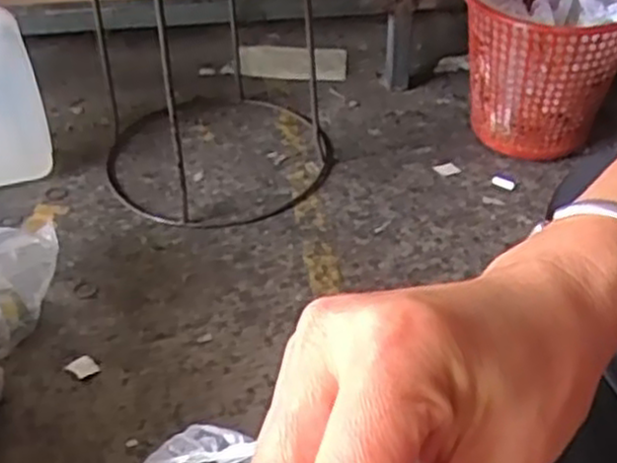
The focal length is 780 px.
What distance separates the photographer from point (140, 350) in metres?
0.926

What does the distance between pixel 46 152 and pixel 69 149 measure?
0.143 ft

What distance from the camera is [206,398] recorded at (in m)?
0.876

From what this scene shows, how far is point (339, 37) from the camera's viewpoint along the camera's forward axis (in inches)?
61.55

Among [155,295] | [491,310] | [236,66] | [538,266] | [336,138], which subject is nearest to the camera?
[491,310]

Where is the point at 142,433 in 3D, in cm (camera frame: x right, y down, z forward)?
(-17.8, 21.7, 84.4)

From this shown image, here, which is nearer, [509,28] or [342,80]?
[509,28]

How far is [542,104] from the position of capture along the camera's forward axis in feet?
3.813

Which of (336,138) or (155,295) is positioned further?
(336,138)

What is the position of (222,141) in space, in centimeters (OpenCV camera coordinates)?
(-13.9, -14.6, 127.5)

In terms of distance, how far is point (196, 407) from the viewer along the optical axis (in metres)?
0.865

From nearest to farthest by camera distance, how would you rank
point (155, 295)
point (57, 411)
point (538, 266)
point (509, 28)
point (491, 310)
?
1. point (491, 310)
2. point (538, 266)
3. point (57, 411)
4. point (155, 295)
5. point (509, 28)

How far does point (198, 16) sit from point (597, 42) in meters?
0.605

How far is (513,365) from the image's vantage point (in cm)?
19.4

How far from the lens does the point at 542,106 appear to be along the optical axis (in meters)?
1.164

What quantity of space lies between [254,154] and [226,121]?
120 mm

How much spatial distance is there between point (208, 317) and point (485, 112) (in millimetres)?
568

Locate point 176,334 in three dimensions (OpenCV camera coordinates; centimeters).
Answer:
(-16.0, 12.4, 95.1)

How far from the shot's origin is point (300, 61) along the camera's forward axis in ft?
5.014

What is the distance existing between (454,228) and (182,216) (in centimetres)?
38.8

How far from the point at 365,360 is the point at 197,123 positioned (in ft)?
3.829

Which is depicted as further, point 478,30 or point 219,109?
point 219,109

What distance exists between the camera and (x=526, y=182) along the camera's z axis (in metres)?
1.201
